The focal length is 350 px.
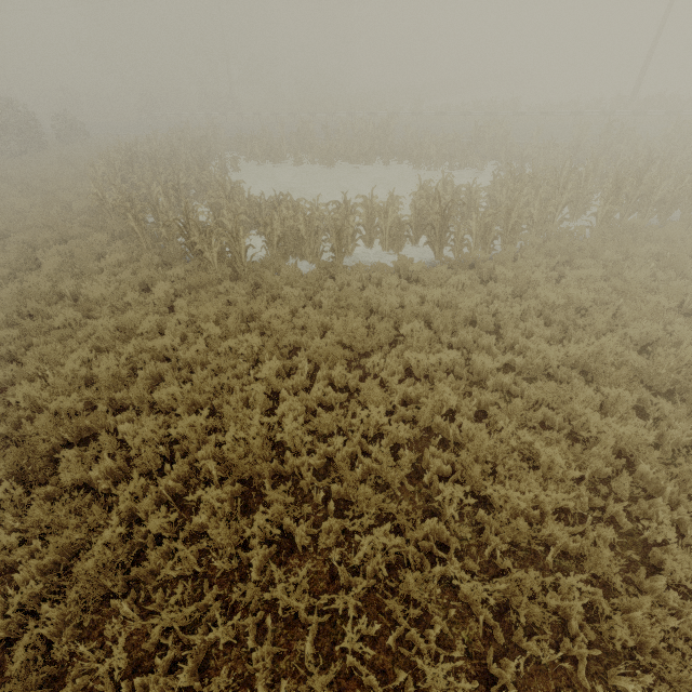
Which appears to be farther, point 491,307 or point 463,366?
point 491,307

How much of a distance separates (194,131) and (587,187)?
24911 mm

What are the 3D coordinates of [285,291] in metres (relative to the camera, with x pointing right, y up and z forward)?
(-1.54, 1.40, 8.88)

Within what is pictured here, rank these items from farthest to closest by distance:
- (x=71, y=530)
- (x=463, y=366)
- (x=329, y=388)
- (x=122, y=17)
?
(x=122, y=17)
(x=463, y=366)
(x=329, y=388)
(x=71, y=530)

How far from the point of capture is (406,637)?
379 centimetres

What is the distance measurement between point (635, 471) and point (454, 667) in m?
3.87

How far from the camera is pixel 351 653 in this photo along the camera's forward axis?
12.3ft

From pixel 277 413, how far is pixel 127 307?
19.8ft

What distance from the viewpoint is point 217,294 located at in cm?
941

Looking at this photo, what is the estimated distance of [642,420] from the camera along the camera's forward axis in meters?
5.92

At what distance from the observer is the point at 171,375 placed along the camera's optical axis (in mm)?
6586

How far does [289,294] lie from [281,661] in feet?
23.2

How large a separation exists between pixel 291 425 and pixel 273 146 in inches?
839

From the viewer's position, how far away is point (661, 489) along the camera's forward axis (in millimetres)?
4809

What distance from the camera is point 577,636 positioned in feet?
12.2

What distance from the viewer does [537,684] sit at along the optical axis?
3328 millimetres

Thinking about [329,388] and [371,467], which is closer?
[371,467]

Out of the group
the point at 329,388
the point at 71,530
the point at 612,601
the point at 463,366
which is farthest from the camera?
the point at 463,366

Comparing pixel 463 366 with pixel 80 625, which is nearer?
pixel 80 625
